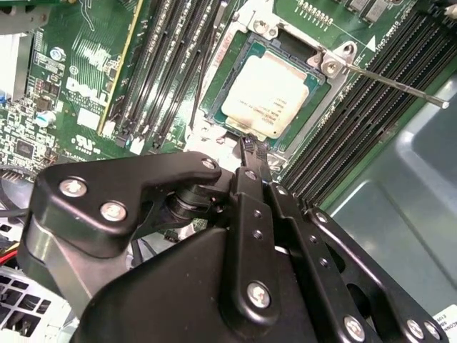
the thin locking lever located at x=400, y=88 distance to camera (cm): 11.9
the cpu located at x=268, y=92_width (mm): 43
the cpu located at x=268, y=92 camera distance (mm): 167
